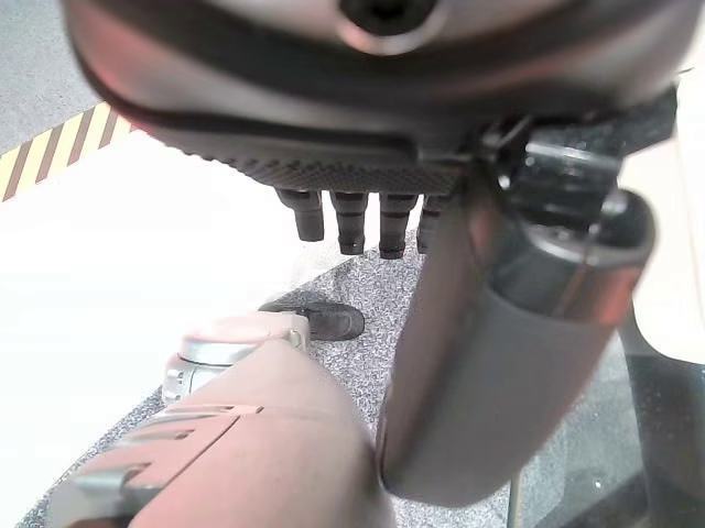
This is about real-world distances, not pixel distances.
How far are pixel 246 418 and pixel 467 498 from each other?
76 mm

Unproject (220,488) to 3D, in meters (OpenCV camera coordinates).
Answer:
(-0.038, 0.055, 0.087)

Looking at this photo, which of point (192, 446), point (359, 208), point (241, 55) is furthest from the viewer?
point (359, 208)

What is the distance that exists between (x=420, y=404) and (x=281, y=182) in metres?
0.060

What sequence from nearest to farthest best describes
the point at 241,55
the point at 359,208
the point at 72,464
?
the point at 241,55 < the point at 359,208 < the point at 72,464

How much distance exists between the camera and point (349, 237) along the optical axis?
0.198m

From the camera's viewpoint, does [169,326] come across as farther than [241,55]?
Yes

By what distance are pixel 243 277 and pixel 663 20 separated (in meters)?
0.632

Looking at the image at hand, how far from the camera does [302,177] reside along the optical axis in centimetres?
7.4

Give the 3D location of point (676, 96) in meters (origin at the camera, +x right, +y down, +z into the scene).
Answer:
(0.048, -0.028, 0.050)

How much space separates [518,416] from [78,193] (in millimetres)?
796

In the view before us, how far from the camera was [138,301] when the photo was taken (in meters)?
0.590

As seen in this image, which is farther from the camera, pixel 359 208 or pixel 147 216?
pixel 147 216

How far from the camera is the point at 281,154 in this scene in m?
0.063

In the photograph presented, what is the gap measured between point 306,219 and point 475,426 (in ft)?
0.408

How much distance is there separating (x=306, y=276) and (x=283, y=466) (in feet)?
1.772

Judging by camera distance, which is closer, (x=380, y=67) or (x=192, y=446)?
(x=380, y=67)

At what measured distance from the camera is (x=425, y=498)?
0.299 ft

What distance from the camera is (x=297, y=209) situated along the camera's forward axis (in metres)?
0.155

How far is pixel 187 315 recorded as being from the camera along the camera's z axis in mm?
597

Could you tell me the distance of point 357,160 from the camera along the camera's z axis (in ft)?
0.200

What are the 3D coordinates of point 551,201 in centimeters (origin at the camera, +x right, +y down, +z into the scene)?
(2.7, -1.1, 4.8)

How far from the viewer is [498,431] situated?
0.224ft
